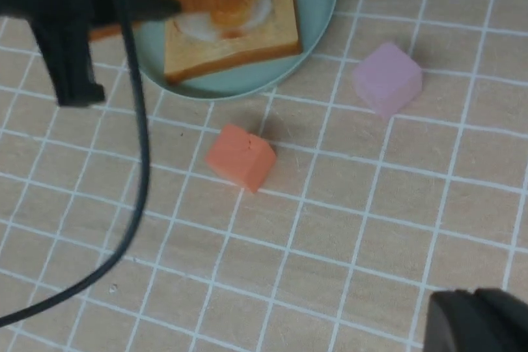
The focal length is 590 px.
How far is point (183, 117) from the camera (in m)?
0.49
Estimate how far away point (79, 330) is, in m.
0.46
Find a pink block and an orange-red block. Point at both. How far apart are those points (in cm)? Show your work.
Pink block: at (386, 78), depth ~ 41.6 cm
Orange-red block: at (241, 156), depth ~ 42.8 cm
Offset across the image ~ 11.5 cm
Depth offset = 42.8 - 41.6 = 1.2 cm
Total distance = sqrt(offset across the image**2 + depth offset**2) = sqrt(11.5**2 + 1.2**2) = 11.6 cm
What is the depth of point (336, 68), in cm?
46.7
